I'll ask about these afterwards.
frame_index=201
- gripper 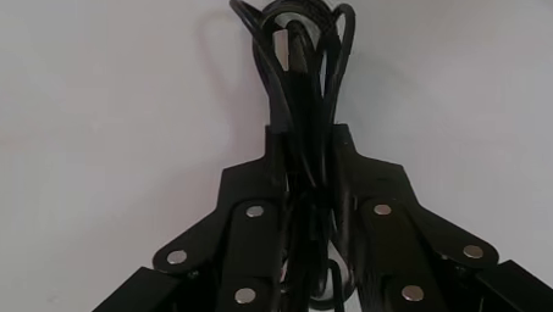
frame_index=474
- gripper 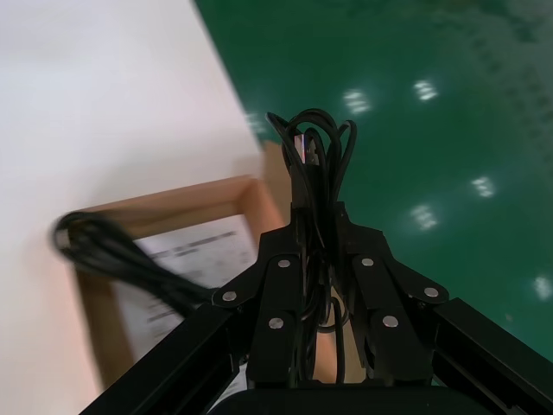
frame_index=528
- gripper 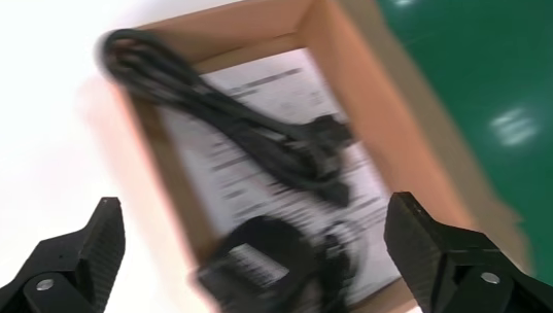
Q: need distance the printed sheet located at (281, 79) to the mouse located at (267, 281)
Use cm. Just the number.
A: 19.9
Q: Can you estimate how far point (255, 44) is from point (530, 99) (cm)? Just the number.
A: 35.3
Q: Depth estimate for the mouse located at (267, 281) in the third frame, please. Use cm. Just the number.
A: 25.4
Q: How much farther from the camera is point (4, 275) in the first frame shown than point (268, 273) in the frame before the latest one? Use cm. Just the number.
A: 4.1
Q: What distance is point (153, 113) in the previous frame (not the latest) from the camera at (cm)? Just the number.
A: 43.6
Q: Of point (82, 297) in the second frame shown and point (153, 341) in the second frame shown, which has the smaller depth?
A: point (82, 297) in the second frame shown
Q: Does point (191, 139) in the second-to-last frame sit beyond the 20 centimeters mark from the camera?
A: yes
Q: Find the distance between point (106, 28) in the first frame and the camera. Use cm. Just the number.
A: 15.8
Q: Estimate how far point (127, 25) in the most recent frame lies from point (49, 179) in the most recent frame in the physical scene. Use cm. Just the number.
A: 14.9
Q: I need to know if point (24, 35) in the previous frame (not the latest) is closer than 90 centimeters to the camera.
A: yes
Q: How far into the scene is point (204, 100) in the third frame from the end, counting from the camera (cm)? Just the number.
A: 16.7
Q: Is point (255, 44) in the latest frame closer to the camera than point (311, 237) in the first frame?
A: no
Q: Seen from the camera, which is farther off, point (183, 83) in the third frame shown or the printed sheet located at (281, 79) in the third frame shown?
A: printed sheet located at (281, 79) in the third frame shown
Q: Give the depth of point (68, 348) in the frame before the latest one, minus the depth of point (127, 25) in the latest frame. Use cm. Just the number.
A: -5.7
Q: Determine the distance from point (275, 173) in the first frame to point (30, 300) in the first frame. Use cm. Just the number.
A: 8.3
